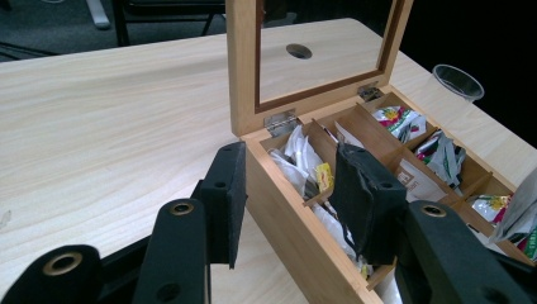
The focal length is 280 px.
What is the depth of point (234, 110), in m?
0.230
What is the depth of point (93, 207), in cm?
24.6
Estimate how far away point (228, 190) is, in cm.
8.0
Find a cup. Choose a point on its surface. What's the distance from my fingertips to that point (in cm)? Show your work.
Where the fingertips would meet: at (291, 170), depth ~ 11.4 cm
Cup: at (457, 79), depth ~ 37.7 cm
Ahead = object depth - fingertip depth = 37.7 - 11.4 = 26.3 cm
Right of the fingertips ~ 25.2 cm
Down from the fingertips ~ -10.8 cm
Total distance = sqrt(ahead**2 + right**2 + down**2) = sqrt(26.3**2 + 25.2**2 + (-10.8)**2) = 38.0 cm
